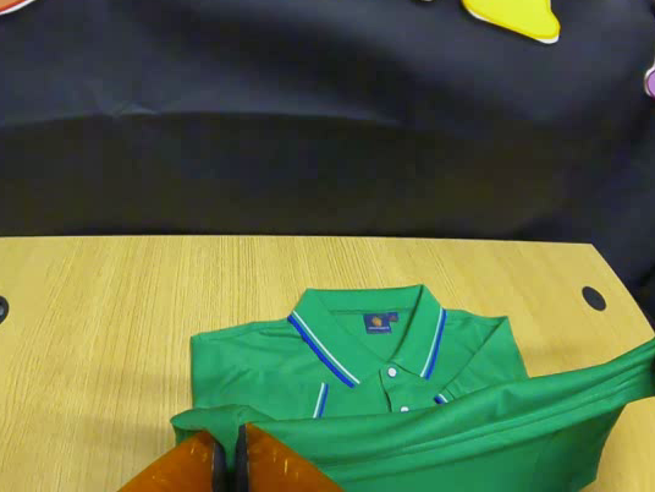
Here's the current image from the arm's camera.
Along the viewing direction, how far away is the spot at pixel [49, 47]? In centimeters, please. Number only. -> 26.4
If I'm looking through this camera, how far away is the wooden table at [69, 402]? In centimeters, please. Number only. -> 25.6
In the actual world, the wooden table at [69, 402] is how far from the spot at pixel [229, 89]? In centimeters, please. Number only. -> 36.7
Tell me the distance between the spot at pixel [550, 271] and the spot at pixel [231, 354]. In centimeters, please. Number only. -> 51.4
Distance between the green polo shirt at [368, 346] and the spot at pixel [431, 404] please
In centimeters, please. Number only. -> 9.2
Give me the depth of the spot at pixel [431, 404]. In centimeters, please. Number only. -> 32.8
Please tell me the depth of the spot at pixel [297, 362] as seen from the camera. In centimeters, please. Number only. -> 34.7
